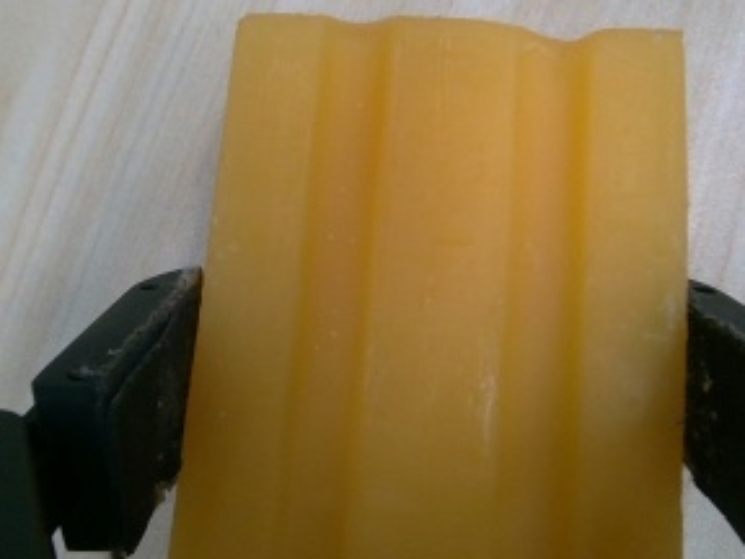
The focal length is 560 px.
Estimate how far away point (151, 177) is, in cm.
12.1
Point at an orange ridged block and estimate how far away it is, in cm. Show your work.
Pixel: (446, 306)
Edge pixels: (204, 295), (682, 303)
Apparent size = sqrt((682 - 204)^2 + (303 - 295)^2) = 478 px
Actual size ≈ 6.6 cm
Distance = focal length * actual size / apparent size = 560 * 6.6 / 478 = 7.7 cm
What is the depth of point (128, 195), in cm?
12.1
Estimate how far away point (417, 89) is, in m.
0.079
